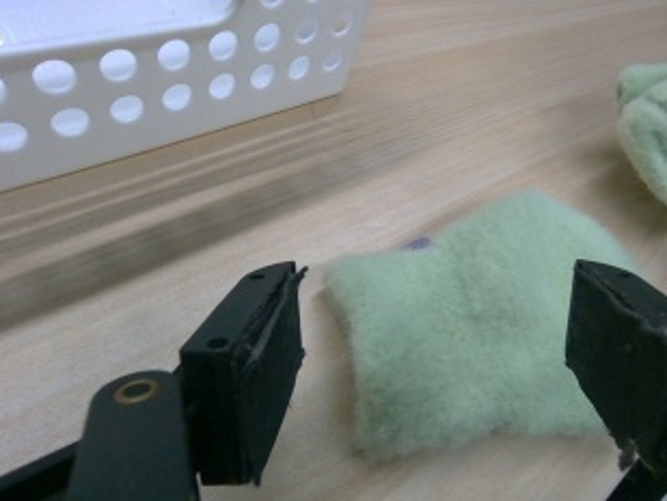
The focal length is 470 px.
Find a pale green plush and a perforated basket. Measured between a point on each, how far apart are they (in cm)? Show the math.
Pale green plush: pixel (452, 307), depth ~ 14.1 cm
Perforated basket: pixel (80, 85), depth ~ 11.9 cm
Gap in the image plane ~ 11.4 cm
Depth gap = 14.1 - 11.9 = 2.2 cm
Straight-line distance = sqrt(gap in the image plane**2 + depth gap**2) = sqrt(11.4**2 + 2.2**2) = 11.6 cm
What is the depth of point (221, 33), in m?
0.133
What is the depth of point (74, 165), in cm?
13.9
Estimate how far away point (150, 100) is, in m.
0.137
